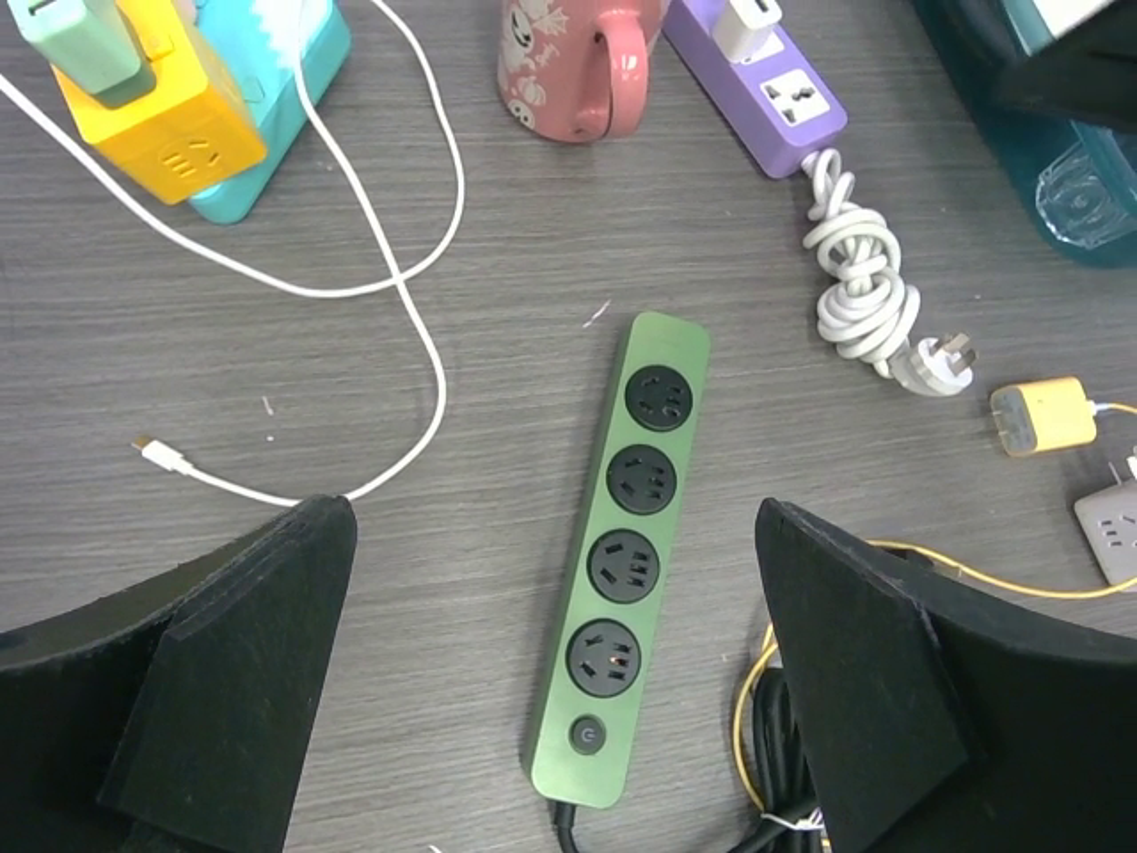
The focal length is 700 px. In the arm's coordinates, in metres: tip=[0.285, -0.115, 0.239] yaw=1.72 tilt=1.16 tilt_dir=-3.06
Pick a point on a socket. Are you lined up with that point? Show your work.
Socket: at (581, 727)
Spot straight below the gripper: (491, 583)
Gap right in the image ≈ 0.042 m
Gap up in the image ≈ -0.067 m
Image right, in the arm's axes = (cos(yaw), sin(yaw)) = (cos(1.72), sin(1.72)) = (-0.149, 0.989)
Image up, in the arm's axes = (-sin(yaw), cos(yaw)) = (-0.989, -0.149)
Move = gap right × image right + gap up × image up = 0.042 × (-0.149, 0.989) + (-0.067) × (-0.989, -0.149) = (0.060, 0.052) m
Target = tip + move = (0.285, -0.115) + (0.060, 0.052) = (0.345, -0.063) m
Distance to move = √(0.060² + 0.052²) = 0.079 m
Lined up (within 0.02 m)? 0.079 ≥ 0.02, so no
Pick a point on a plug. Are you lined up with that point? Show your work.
Plug: at (743, 27)
Spot straight below the gripper: (491, 583)
Gap right in the image ≈ 0.129 m
Gap up in the image ≈ 0.308 m
Image right, in the arm's axes = (cos(yaw), sin(yaw)) = (cos(1.72), sin(1.72)) = (-0.149, 0.989)
Image up, in the arm's axes = (-sin(yaw), cos(yaw)) = (-0.989, -0.149)
Move = gap right × image right + gap up × image up = 0.129 × (-0.149, 0.989) + 0.308 × (-0.989, -0.149) = (-0.324, 0.082) m
Target = tip + move = (0.285, -0.115) + (-0.324, 0.082) = (-0.039, -0.033) m
Distance to move = √((-0.324)² + 0.082²) = 0.334 m
Lined up (within 0.02 m)? 0.334 ≥ 0.02, so no
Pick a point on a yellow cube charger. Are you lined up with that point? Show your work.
Yellow cube charger: at (1043, 416)
Spot straight below the gripper: (491, 583)
Gap right in the image ≈ 0.317 m
Gap up in the image ≈ 0.096 m
Image right, in the arm's axes = (cos(yaw), sin(yaw)) = (cos(1.72), sin(1.72)) = (-0.149, 0.989)
Image up, in the arm's axes = (-sin(yaw), cos(yaw)) = (-0.989, -0.149)
Move = gap right × image right + gap up × image up = 0.317 × (-0.149, 0.989) + 0.096 × (-0.989, -0.149) = (-0.142, 0.299) m
Target = tip + move = (0.285, -0.115) + (-0.142, 0.299) = (0.143, 0.184) m
Distance to move = √((-0.142)² + 0.299²) = 0.331 m
Lined up (within 0.02 m)? 0.331 ≥ 0.02, so no
